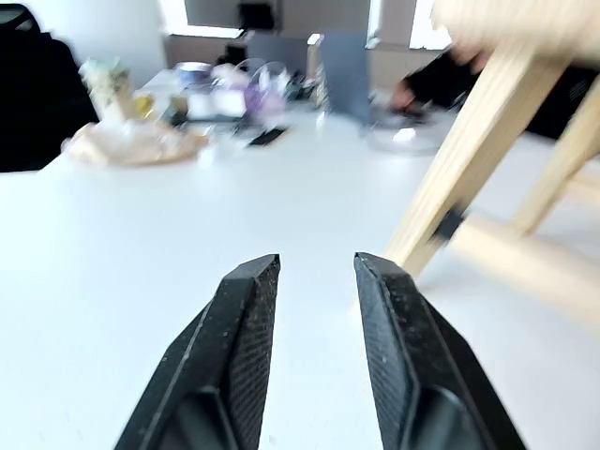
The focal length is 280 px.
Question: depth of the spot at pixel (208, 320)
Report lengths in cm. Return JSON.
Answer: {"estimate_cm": 6.3}

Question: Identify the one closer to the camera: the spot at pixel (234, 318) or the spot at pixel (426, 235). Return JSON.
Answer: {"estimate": "spot at pixel (234, 318)"}

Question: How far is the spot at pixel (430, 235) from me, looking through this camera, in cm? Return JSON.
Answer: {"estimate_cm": 18.9}

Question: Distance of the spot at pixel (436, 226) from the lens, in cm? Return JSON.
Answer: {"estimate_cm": 18.4}

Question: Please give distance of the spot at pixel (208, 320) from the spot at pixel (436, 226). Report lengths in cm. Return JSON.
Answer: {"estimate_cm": 16.2}

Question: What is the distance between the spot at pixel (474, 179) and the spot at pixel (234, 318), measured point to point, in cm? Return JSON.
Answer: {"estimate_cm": 16.2}

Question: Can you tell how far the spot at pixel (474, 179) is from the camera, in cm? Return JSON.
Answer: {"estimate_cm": 16.5}

